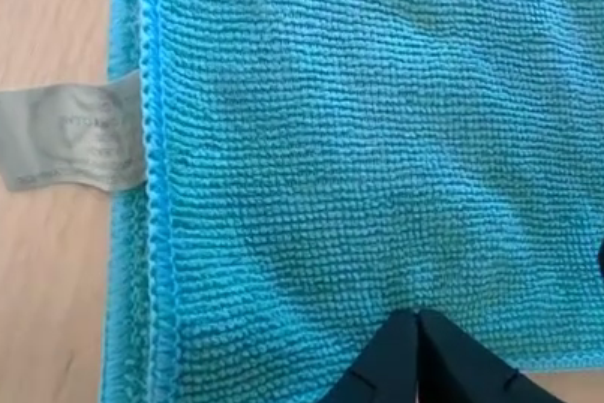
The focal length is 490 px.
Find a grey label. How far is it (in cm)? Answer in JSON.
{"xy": [50, 134], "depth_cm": 9.3}
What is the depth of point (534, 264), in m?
0.12
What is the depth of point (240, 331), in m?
0.10
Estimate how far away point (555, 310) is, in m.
0.12
